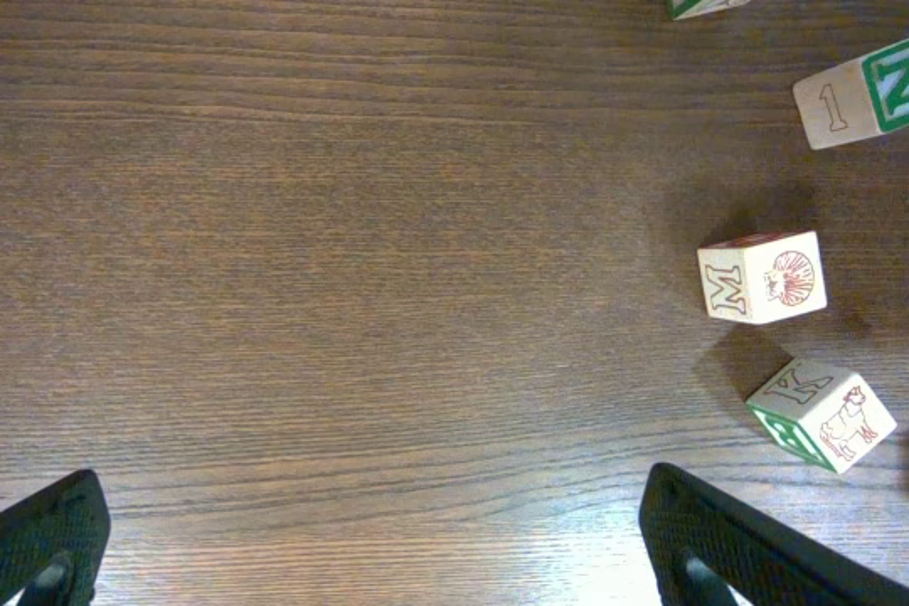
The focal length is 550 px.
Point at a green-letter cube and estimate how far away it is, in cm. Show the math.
Location: (857, 93)
Edges: (851, 60), (876, 135)
Size in the image = √((876 − 851)² + (135 − 60)²) = 79 px
Actual size ≈ 3.0 cm
Distance from the camera = focal length × actual size / size in the image = 550 × 3.0 / 79 = 20.9 cm
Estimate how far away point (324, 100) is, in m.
0.220
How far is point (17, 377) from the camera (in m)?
0.221
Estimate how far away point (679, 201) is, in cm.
23.2
